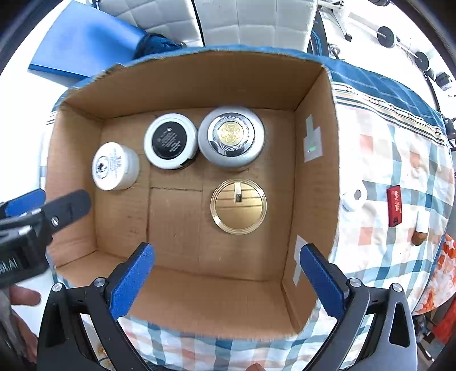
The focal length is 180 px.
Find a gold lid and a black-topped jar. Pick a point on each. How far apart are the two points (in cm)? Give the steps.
Gold lid: at (238, 206), depth ≈ 19.3 cm
Black-topped jar: at (170, 140), depth ≈ 20.4 cm
Difference across the image ≈ 11.5 cm
Depth difference = 20.4 − 19.3 = 1.1 cm
Total distance = √(difference across the image² + depth difference²) = √(11.5² + 1.1²) = 11.6 cm
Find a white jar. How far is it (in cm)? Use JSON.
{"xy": [115, 166], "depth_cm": 19.8}
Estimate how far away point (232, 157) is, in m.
0.167
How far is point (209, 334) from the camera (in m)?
0.122
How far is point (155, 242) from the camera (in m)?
0.237
